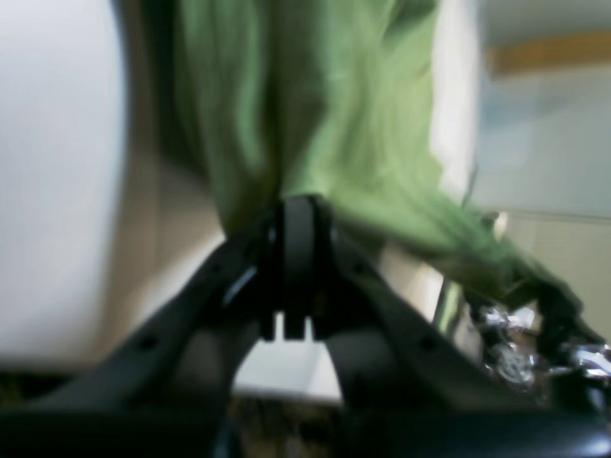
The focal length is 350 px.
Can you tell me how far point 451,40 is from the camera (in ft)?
1.80

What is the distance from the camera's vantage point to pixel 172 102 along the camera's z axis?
16.6 cm

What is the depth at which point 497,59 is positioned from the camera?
832mm

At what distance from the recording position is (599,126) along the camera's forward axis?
730mm

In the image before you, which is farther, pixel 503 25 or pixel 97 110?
pixel 503 25

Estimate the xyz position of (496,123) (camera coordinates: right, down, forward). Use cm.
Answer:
(44.8, -24.8, 83.2)

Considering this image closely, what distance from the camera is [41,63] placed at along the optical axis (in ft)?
0.41

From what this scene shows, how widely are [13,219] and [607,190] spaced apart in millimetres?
901

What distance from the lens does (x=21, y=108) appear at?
0.12 m

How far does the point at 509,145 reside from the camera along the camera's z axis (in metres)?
0.80

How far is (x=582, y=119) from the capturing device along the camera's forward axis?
0.75m

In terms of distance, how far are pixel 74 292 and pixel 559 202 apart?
33.46 inches

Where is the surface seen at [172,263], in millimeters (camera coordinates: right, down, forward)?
(-70, 18, 178)

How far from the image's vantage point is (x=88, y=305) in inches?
5.81

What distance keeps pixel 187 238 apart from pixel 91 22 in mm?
103

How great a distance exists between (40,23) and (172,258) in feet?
0.36

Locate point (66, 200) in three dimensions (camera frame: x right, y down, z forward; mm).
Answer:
(-97, -12, 136)

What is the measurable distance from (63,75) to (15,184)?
0.150 feet

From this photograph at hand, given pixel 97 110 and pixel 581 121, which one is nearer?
pixel 97 110

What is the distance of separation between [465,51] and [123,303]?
2.218ft
